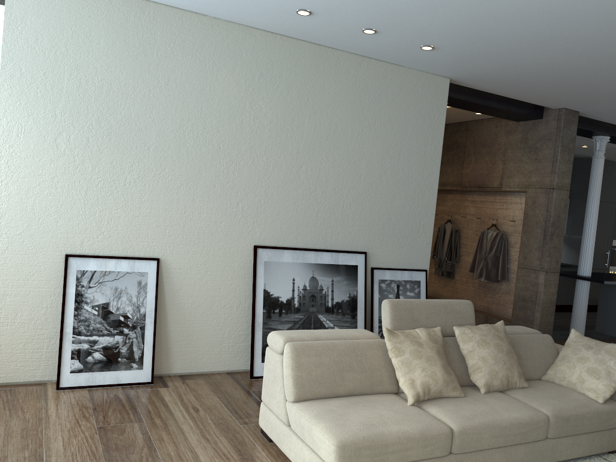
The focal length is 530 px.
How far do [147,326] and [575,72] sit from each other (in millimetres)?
4412

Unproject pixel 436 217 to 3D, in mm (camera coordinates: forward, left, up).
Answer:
(8413, -2025, 213)

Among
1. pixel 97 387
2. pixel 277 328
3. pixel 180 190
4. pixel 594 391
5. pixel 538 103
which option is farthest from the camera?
pixel 538 103

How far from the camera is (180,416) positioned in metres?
3.67

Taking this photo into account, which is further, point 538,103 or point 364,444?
point 538,103

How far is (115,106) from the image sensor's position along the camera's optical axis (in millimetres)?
4106

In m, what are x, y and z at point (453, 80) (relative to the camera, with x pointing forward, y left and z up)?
(5.62, -1.53, 1.59)

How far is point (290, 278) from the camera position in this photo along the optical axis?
15.9ft

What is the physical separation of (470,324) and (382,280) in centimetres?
150

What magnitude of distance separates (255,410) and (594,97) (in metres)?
4.78

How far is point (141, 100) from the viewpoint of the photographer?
4.19 meters

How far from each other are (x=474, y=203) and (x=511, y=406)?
4.70 m

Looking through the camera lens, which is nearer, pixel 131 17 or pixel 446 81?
pixel 131 17

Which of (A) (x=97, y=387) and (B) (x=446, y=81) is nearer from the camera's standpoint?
(A) (x=97, y=387)

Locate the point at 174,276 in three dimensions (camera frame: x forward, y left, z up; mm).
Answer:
(4426, 1106, -377)

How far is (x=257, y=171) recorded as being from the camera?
467 cm

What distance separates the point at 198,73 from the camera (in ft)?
14.3

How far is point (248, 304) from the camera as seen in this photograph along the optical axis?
15.6 feet

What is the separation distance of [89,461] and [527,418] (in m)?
2.58

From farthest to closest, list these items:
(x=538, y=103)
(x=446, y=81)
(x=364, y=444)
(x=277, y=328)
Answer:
1. (x=538, y=103)
2. (x=446, y=81)
3. (x=277, y=328)
4. (x=364, y=444)

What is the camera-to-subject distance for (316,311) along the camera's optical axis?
493 cm

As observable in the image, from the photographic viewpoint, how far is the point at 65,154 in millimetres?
3978

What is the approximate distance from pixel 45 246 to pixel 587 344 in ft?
13.5
